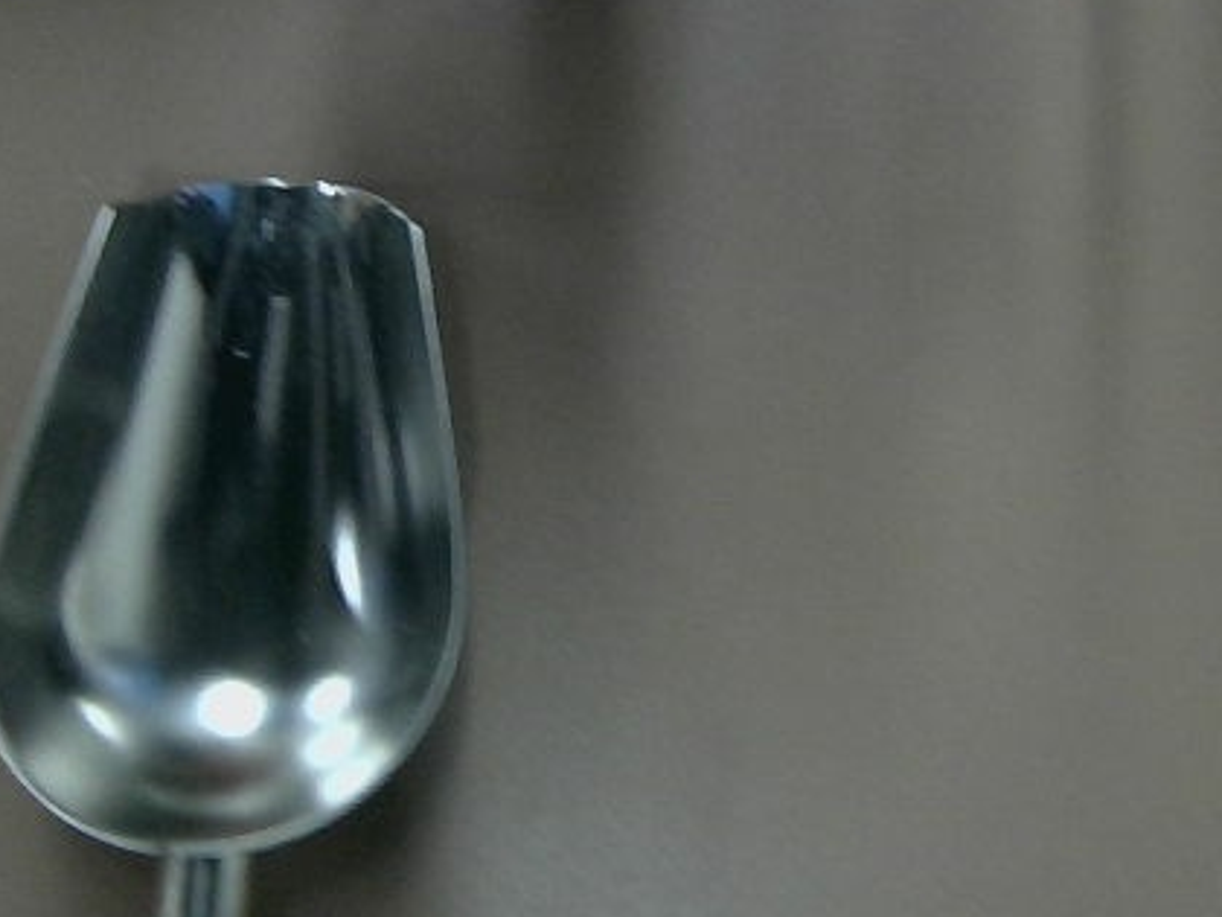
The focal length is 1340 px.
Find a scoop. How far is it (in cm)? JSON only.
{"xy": [225, 572], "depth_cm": 29.2}
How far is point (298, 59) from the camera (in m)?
0.323
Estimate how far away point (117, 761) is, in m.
0.273
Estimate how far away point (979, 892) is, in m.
0.325
